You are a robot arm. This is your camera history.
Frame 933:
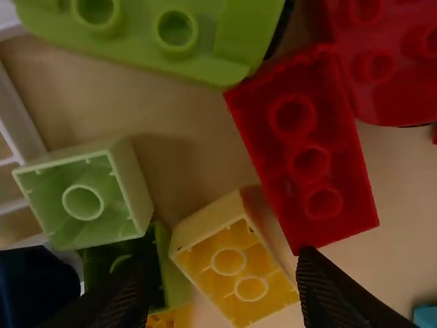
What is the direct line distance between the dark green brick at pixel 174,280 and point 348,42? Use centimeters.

Roughly 10.6 cm.

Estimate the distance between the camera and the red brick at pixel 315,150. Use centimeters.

Roughly 8.7 cm.

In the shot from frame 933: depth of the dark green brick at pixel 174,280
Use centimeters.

Roughly 11.0 cm.

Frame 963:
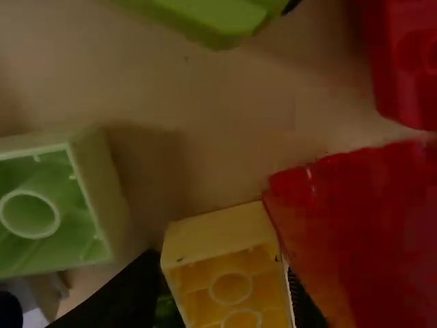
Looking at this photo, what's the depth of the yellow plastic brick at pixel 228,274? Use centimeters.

Roughly 8.0 cm.

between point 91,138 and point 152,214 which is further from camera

Point 152,214.

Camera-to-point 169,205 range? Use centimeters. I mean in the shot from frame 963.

Roughly 9.2 cm.

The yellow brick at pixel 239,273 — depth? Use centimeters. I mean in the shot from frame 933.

Roughly 10.3 cm.

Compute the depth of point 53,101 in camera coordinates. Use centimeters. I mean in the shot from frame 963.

Roughly 7.6 cm.

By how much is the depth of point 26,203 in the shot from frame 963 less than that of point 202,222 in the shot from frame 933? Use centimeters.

3.8 cm.

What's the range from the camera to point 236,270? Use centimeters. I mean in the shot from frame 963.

Roughly 7.8 cm.

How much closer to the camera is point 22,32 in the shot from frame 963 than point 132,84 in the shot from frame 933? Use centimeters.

2.9 cm.

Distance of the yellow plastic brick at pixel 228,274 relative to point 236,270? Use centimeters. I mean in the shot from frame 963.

Roughly 0.3 cm.

